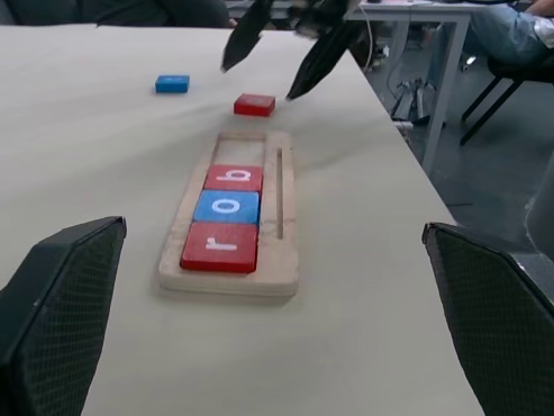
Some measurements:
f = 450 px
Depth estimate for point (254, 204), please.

That's 0.213 meters.

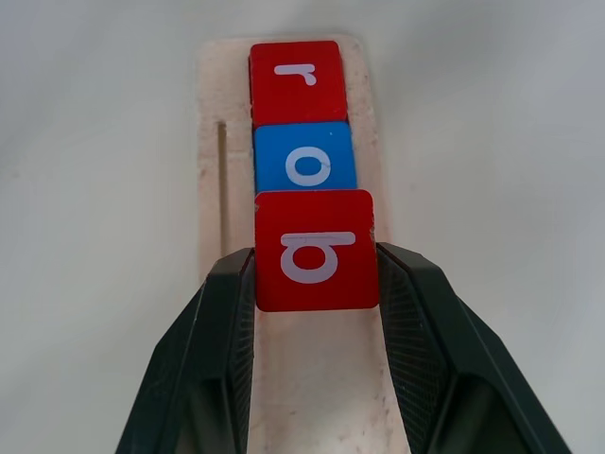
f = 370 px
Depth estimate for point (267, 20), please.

That's 0.147 meters.

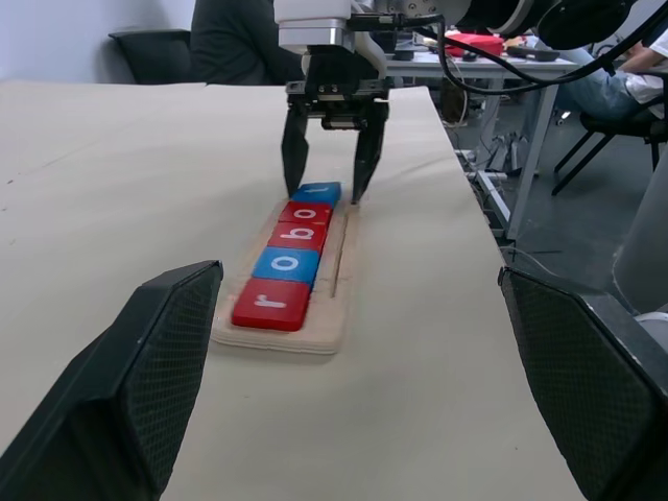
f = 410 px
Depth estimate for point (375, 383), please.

That's 0.168 meters.

